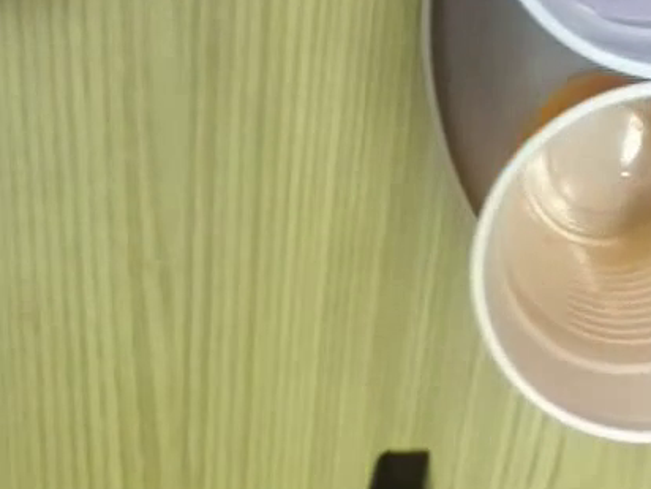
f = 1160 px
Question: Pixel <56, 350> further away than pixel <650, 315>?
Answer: Yep

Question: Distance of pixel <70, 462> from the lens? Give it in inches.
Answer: It's about 17.6 inches away.

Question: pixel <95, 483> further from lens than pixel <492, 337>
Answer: Yep

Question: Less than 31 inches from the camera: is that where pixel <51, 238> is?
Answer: Yep

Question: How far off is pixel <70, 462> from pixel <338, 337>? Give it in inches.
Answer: I'd say 4.5 inches.

